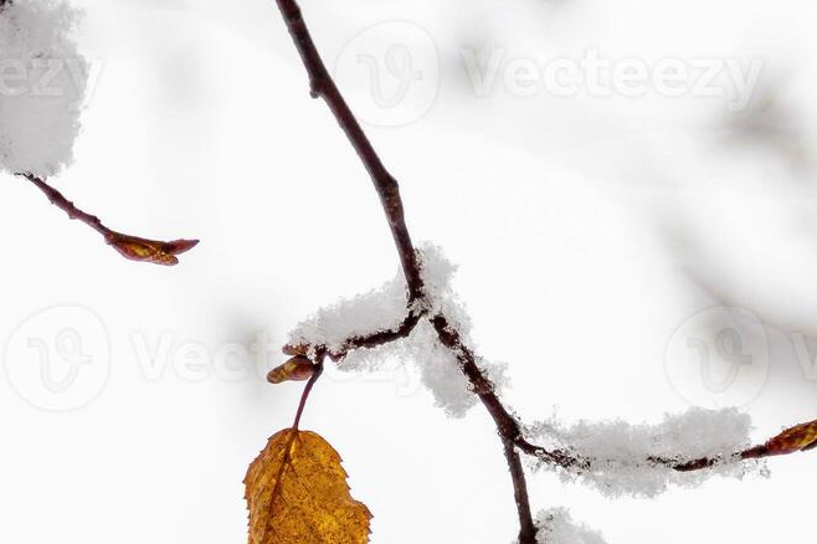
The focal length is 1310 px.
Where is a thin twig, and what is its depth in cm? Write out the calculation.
Location: (112, 236)
Opposite edges: (19, 176), (178, 262)
Apparent size = √((178 − 19)² + (262 − 176)²) = 181 px
Real size ≈ 2.3 cm
Distance = focal length × real size ÷ apparent size = 1310 × 2.3 ÷ 181 = 16.6 cm
